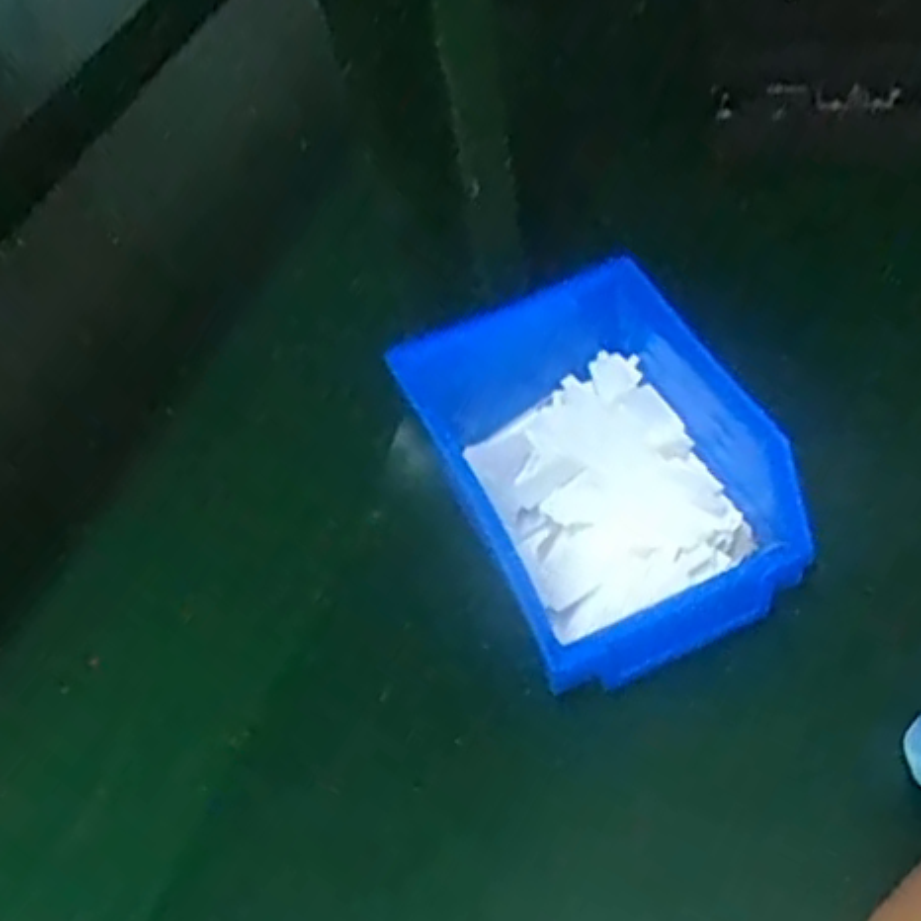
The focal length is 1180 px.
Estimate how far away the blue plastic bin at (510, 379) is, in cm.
44.8
